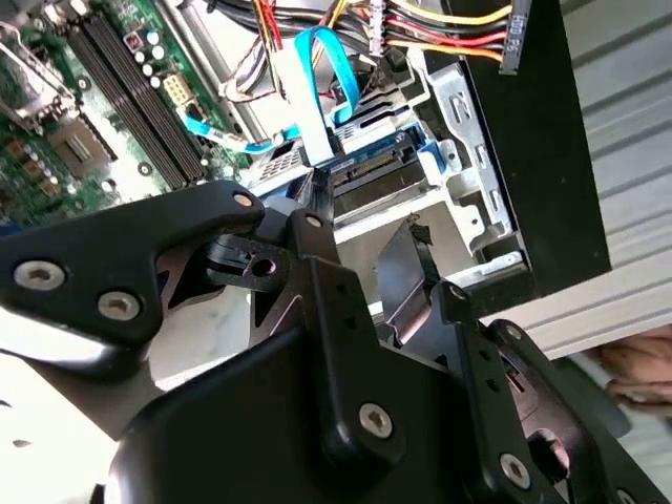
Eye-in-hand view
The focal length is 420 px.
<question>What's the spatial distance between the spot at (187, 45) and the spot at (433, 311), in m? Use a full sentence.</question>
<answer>Going straight from the spot at (187, 45) to the spot at (433, 311) covers 0.289 m.</answer>
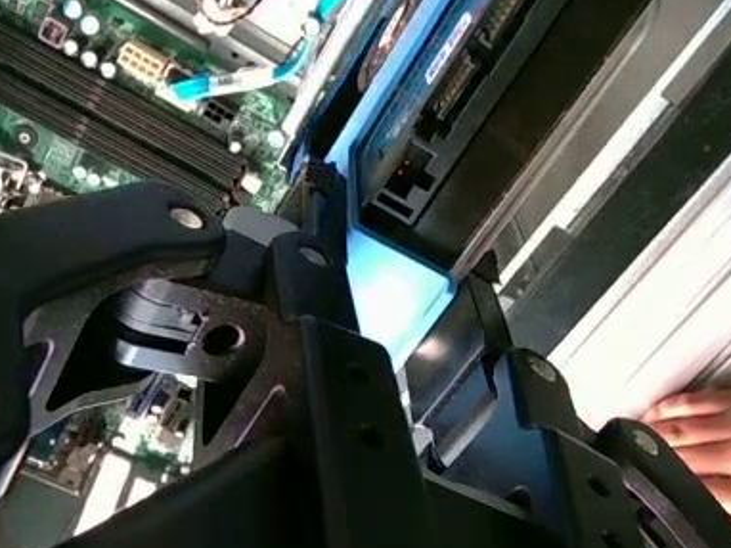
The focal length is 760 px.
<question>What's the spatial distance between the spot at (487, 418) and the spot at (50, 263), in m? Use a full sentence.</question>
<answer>Going straight from the spot at (487, 418) to the spot at (50, 263) covers 0.070 m.</answer>
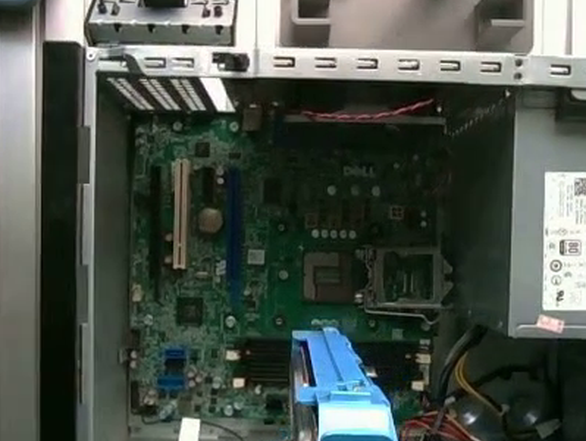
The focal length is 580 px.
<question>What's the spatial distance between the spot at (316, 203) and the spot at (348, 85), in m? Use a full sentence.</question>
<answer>Going straight from the spot at (316, 203) to the spot at (348, 85) covers 0.159 m.</answer>
